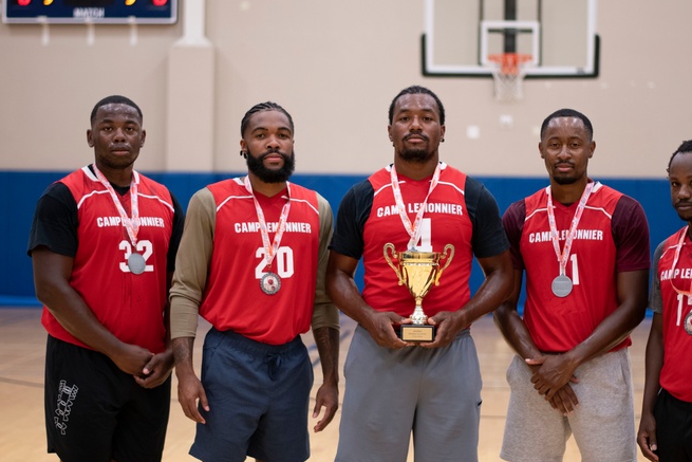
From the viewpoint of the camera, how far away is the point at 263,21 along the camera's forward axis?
1353cm

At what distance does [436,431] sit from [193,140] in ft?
34.8

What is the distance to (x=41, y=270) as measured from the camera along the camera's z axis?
3.31 meters

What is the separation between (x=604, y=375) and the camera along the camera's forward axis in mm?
3345

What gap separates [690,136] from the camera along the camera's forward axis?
40.9ft

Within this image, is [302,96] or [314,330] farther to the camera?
[302,96]

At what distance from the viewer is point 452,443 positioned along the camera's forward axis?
3197mm

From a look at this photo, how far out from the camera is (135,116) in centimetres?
349

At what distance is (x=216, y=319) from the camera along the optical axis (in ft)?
11.0

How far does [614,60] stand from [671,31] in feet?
2.73

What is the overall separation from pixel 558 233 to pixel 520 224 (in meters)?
0.16

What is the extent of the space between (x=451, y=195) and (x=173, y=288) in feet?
3.21

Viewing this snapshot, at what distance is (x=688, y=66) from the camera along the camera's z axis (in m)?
13.0

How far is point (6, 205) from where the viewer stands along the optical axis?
45.3ft

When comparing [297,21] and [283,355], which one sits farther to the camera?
[297,21]

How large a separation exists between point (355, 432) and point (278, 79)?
35.0 feet

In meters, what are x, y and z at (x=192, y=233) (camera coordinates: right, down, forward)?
(-0.51, 0.01, 3.35)

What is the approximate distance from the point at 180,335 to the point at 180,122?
10377mm

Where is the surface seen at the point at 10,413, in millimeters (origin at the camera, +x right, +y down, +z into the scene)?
(-2285, 1245, 6865)

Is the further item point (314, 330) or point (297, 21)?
point (297, 21)

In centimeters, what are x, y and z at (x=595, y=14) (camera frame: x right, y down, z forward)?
(321, -279, 1278)
